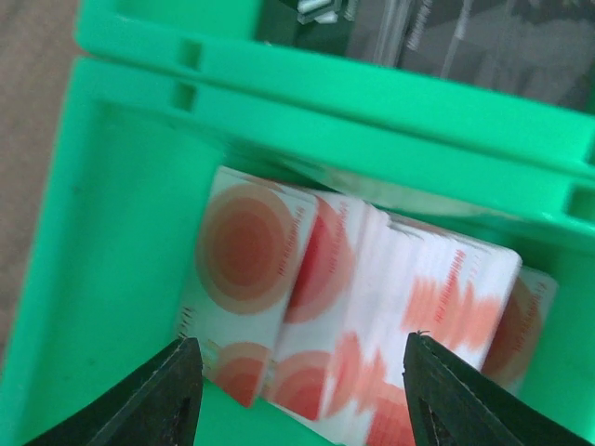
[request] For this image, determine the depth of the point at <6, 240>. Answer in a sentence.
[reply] It's roughly 8.0 in from the lens.
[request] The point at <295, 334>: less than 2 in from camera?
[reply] no
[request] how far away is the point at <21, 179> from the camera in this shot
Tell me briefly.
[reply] Around 7.9 in.
